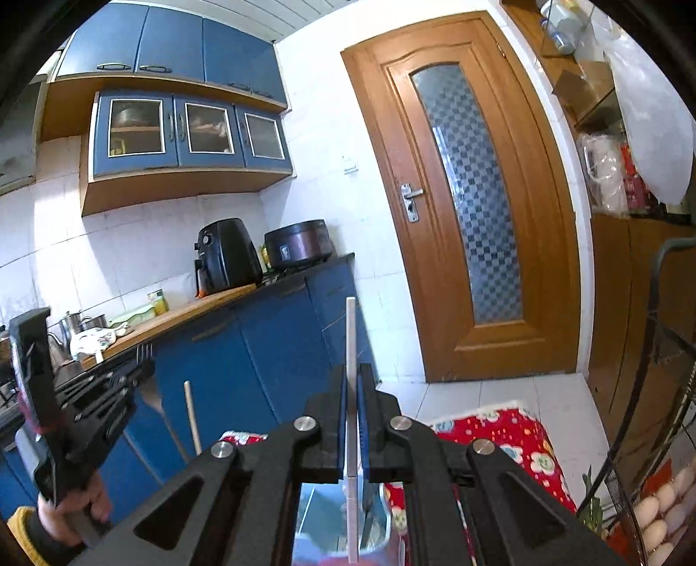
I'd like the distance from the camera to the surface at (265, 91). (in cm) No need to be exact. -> 117 centimeters
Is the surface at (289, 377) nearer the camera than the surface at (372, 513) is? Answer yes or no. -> no
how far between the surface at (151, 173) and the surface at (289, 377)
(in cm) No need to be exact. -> 92 centimeters
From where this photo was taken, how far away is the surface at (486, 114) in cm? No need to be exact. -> 92 centimeters
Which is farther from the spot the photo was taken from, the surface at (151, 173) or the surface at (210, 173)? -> the surface at (210, 173)
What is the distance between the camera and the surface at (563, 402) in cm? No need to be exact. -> 84 centimeters
